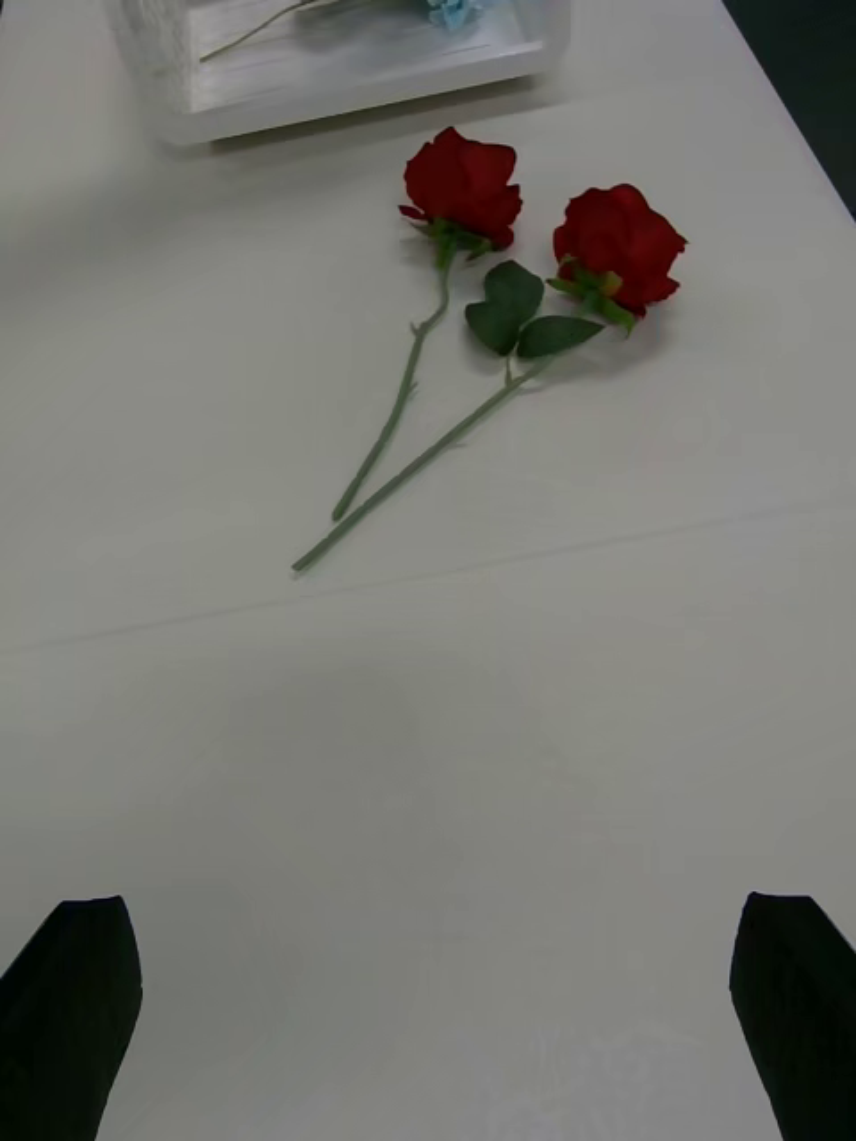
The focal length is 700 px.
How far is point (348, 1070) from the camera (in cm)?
32.8
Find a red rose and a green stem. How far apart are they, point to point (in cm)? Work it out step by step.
Red rose: at (468, 184), depth ~ 49.8 cm
Green stem: at (446, 255), depth ~ 53.2 cm
Difference in the image plane ~ 3.9 cm
Depth difference = 53.2 - 49.8 = 3.4 cm
Distance = sqrt(difference in the image plane**2 + depth difference**2) = sqrt(3.9**2 + 3.4**2) = 5.2 cm
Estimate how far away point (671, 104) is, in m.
0.591
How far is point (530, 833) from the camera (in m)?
0.363
